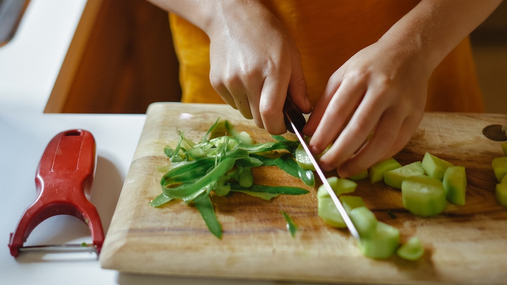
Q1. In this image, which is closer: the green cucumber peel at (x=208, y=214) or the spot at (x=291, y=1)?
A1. green cucumber peel at (x=208, y=214)

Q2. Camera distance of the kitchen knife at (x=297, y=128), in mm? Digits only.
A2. 656

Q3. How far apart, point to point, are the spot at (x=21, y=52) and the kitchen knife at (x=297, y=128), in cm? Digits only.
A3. 40.0

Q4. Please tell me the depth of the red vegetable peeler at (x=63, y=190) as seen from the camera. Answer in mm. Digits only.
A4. 625

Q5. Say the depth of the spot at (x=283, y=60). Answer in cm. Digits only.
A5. 63.5

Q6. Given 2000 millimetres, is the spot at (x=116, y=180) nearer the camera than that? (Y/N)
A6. Y

